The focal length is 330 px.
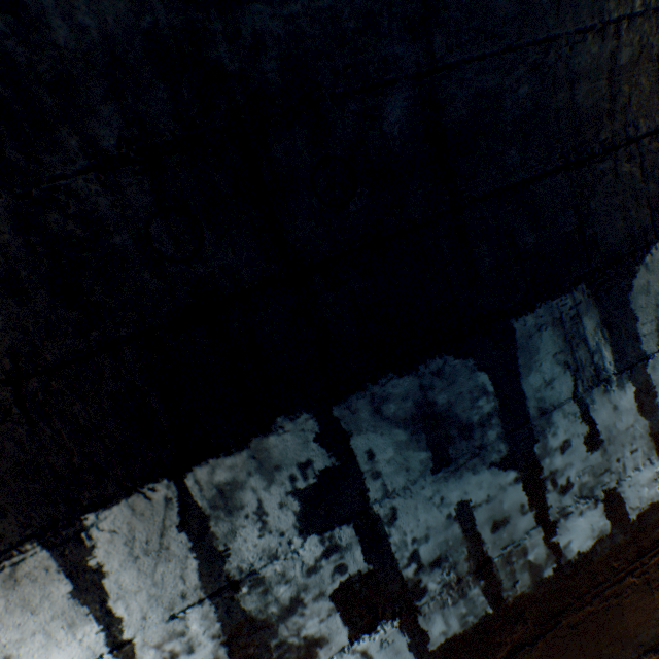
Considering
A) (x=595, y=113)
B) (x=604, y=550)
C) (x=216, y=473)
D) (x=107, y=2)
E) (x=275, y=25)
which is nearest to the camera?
(x=107, y=2)

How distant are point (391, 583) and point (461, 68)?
136cm

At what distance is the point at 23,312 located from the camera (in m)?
0.68

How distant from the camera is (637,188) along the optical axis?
1.04 m

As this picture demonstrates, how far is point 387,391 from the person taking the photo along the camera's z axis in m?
0.90

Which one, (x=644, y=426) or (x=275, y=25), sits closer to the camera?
(x=275, y=25)

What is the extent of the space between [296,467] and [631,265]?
4.00ft

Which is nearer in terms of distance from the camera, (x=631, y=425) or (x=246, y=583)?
(x=246, y=583)

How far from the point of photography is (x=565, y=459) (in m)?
1.04

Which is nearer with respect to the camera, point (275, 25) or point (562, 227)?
point (275, 25)

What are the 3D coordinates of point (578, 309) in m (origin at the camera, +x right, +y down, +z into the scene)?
(0.77, -0.06, 1.02)

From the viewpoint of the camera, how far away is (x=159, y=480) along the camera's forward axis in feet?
2.58

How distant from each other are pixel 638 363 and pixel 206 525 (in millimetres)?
1398

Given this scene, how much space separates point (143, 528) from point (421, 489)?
28.3 inches

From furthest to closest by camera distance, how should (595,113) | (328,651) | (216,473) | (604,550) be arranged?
(604,550)
(595,113)
(328,651)
(216,473)

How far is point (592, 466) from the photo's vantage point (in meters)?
1.06

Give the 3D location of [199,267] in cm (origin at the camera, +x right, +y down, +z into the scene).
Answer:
(-30, -14, 75)

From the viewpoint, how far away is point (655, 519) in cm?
113

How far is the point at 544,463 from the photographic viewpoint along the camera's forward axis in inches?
40.1

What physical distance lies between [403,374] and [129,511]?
750 mm

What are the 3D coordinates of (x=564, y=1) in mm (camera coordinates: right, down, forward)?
(587, -819, 823)

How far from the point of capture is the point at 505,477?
0.99 m

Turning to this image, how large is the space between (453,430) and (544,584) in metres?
0.61
